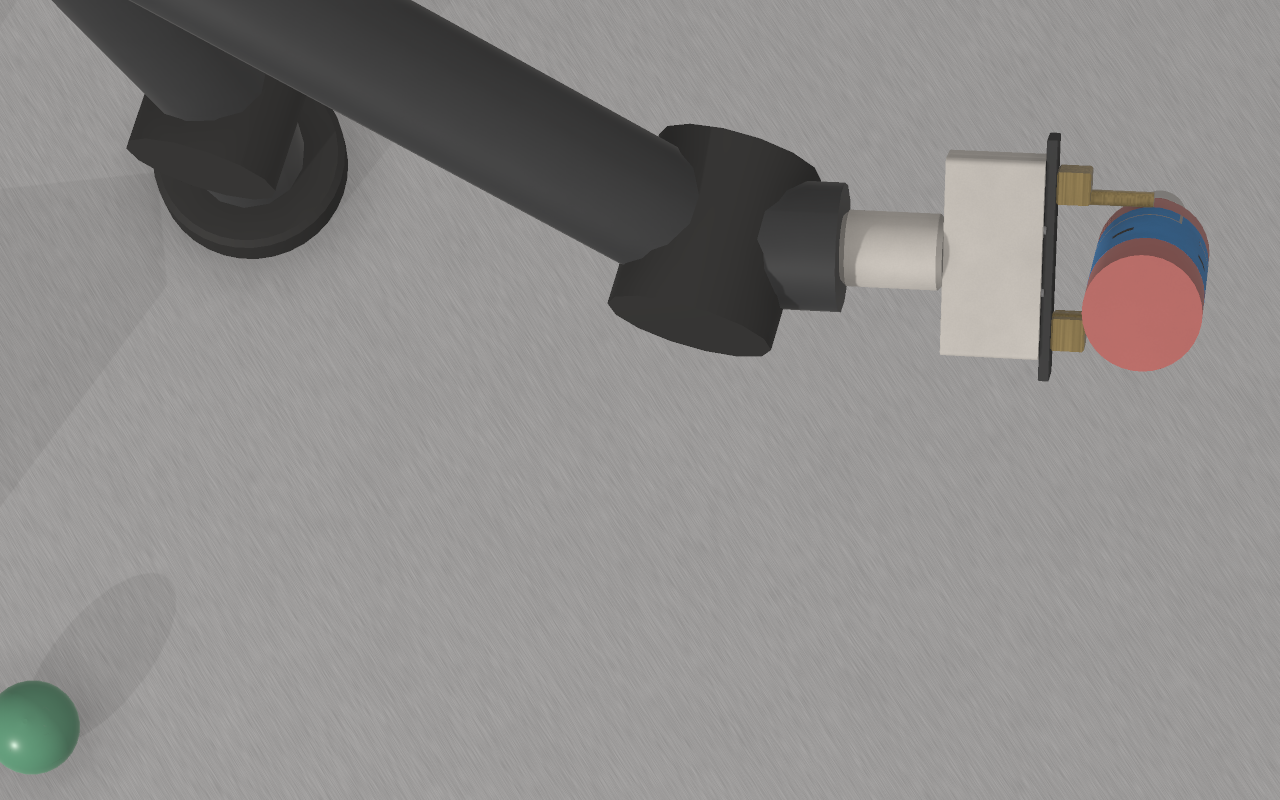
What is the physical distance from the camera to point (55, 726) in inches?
84.32

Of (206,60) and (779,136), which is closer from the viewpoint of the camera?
(206,60)

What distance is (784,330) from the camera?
2250 mm

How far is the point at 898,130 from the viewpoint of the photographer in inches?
89.70

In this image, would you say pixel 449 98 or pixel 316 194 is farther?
pixel 316 194

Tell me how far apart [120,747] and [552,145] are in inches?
21.43

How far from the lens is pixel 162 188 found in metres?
2.23

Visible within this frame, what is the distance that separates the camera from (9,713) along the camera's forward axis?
214.0 cm

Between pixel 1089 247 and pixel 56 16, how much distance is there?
0.68 meters

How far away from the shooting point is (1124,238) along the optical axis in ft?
6.01

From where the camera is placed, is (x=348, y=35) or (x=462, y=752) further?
(x=462, y=752)

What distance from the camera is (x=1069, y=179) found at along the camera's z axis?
6.190ft

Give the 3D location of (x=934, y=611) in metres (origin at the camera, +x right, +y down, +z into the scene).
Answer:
(0.182, 0.131, 2.212)

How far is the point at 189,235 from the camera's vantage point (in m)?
2.25

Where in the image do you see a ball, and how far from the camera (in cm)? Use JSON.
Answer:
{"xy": [36, 727], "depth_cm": 213.6}

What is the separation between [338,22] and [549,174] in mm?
138

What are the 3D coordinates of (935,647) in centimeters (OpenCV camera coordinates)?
(18.2, 15.3, 220.7)

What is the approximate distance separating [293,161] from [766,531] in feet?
1.22
